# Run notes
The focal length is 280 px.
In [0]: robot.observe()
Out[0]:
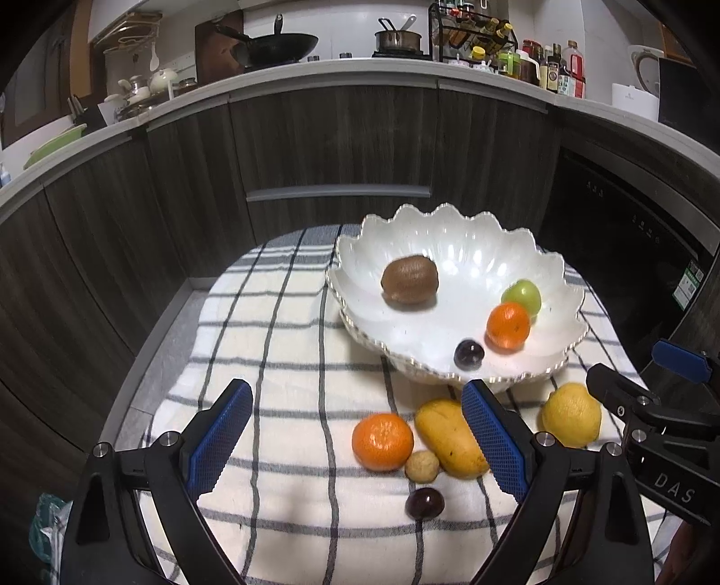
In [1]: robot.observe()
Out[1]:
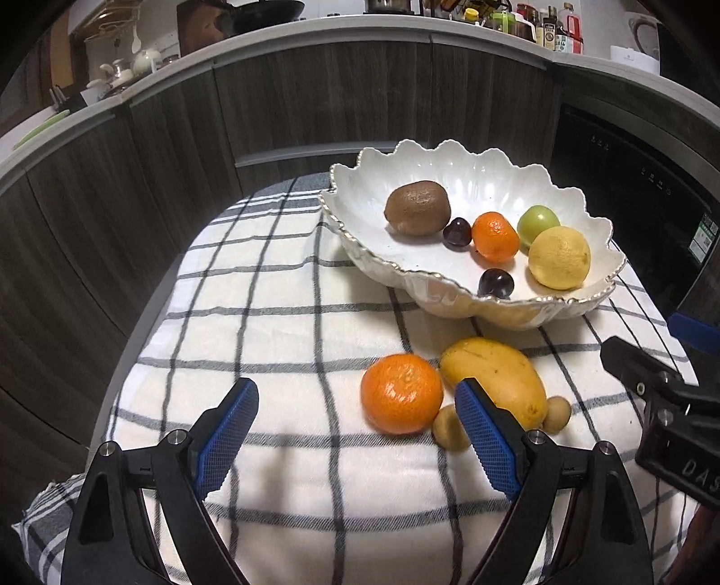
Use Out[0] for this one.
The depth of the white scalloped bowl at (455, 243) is thirty-six centimetres.
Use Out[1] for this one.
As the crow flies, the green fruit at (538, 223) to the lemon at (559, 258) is six centimetres.
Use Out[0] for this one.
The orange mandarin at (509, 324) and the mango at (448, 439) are thirteen centimetres apart.
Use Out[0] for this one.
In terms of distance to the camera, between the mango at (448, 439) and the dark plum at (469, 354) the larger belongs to the dark plum.
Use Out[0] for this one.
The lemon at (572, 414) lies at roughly sixteen centimetres from the camera.
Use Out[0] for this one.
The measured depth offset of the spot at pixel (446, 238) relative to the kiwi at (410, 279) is eight centimetres.
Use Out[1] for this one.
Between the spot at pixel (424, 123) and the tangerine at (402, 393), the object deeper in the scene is the spot at pixel (424, 123).
